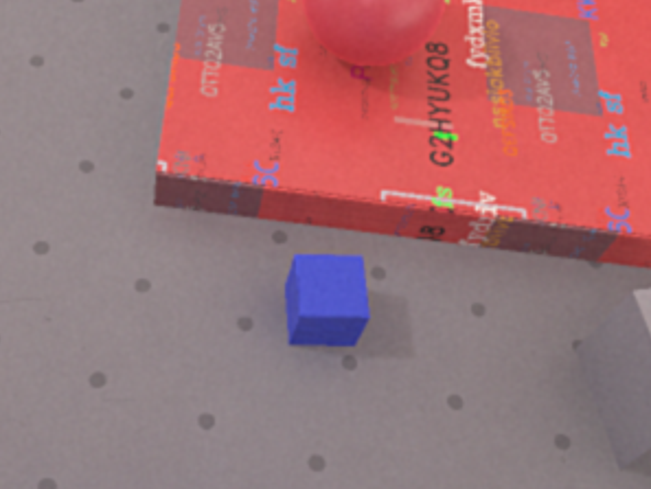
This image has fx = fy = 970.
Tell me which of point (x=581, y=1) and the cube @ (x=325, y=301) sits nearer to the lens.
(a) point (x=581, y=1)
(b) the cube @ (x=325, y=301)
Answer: b
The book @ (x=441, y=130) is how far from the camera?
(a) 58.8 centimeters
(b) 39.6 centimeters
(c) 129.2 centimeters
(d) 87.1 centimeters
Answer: b
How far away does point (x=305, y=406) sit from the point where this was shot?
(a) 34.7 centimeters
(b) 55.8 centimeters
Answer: a
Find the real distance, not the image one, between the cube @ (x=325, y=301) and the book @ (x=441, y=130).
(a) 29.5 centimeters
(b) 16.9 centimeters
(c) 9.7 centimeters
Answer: c
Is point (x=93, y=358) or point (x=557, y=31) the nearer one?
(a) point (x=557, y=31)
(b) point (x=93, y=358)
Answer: b
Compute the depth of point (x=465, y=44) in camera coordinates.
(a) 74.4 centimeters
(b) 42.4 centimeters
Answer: b
